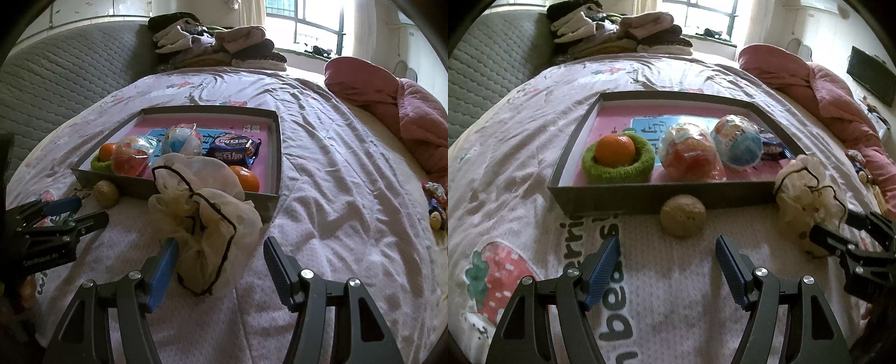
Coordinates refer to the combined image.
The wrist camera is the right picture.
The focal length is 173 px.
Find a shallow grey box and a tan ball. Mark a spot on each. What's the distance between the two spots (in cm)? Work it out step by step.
Shallow grey box: pixel (605, 193), depth ≈ 12.1 cm
Tan ball: pixel (682, 215), depth ≈ 11.7 cm
Gap in the image plane ≈ 5.8 cm
Depth gap = 12.1 - 11.7 = 0.4 cm
Straight-line distance = √(gap in the image plane² + depth gap²) = √(5.8² + 0.4²) = 5.8 cm
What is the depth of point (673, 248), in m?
0.122
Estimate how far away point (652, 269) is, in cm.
11.1
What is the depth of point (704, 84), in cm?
40.8
